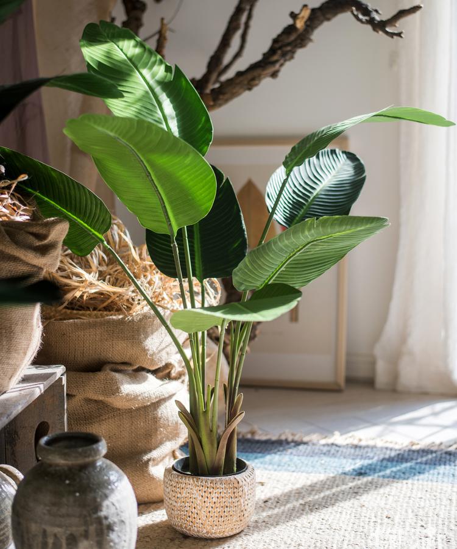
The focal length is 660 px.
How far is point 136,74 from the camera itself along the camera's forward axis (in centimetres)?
123

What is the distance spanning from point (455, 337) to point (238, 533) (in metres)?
1.47

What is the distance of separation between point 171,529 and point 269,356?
53.0 inches

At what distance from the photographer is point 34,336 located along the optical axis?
1133 mm

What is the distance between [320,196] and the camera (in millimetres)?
1469

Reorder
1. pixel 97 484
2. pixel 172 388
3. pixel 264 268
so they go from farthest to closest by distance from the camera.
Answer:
pixel 172 388
pixel 264 268
pixel 97 484

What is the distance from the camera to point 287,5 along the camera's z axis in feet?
8.65

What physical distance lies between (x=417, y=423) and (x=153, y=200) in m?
1.46

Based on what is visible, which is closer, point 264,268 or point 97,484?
point 97,484

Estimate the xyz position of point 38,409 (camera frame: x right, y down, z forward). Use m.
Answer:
(-0.38, 0.27, 1.32)

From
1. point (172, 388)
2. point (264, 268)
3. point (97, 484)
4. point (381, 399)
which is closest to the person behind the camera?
point (97, 484)

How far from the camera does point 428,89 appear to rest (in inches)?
98.1

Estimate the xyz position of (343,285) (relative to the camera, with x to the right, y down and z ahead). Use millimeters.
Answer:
(462, 43, 2666)

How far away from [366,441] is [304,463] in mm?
276

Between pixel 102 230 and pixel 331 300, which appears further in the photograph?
pixel 331 300

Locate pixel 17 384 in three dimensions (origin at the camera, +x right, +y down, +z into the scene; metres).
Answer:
(-0.38, 0.20, 1.19)

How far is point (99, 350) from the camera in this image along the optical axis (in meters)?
1.49

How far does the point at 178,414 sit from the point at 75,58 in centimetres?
117

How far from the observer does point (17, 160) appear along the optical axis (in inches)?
51.7

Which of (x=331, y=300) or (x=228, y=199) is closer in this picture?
(x=228, y=199)

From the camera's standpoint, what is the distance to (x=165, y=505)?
141 cm

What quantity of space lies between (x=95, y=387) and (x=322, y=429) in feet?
3.19

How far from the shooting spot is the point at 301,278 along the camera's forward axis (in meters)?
1.32
